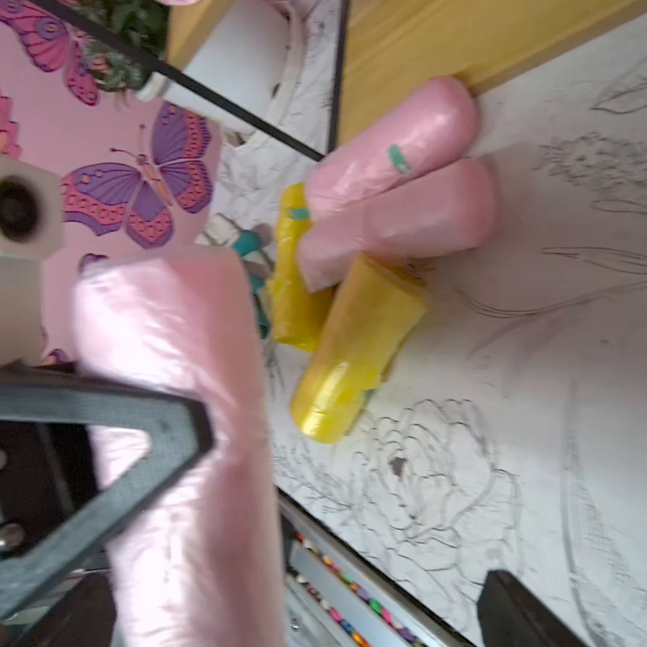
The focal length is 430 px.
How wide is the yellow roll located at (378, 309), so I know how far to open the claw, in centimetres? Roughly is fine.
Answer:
About 5 centimetres.
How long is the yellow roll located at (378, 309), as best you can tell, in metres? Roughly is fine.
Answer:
around 0.13 metres
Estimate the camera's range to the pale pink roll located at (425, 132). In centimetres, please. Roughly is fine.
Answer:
It's roughly 28 centimetres from the lens.
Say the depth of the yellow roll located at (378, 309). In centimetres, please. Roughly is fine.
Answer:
Around 29 centimetres.
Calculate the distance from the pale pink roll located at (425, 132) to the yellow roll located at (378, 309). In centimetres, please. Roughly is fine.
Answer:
11 centimetres
